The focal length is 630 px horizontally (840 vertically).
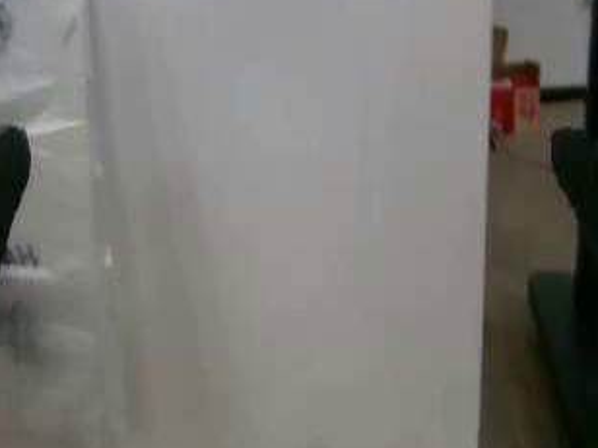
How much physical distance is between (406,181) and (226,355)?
0.21m

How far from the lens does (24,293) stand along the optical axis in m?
0.52

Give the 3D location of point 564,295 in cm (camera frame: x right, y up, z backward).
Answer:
(45.3, -8.9, -116.6)

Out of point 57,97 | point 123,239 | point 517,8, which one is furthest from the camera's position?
point 517,8

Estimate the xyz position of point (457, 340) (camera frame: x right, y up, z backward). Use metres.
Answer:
(0.153, -0.084, -0.659)

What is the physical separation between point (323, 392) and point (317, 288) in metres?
0.08

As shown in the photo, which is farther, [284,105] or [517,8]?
[517,8]

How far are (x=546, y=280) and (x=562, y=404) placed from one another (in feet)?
0.97

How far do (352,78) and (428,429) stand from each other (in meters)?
0.28

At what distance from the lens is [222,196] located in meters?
0.58

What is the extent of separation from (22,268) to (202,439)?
223 mm

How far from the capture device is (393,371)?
653 millimetres

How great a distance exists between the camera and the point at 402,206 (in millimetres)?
617

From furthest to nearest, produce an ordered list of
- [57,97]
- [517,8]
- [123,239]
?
[517,8] > [123,239] > [57,97]

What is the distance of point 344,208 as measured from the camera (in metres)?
0.61

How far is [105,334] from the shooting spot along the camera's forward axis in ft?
1.70

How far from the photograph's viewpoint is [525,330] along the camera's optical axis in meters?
1.22

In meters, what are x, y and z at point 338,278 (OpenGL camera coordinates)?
(0.036, -0.038, -0.621)

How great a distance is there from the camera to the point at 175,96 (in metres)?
0.56

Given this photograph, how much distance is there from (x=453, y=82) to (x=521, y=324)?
0.73 metres

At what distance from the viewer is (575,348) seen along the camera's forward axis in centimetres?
104.0

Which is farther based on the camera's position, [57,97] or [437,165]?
[437,165]

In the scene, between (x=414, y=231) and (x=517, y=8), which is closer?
(x=414, y=231)
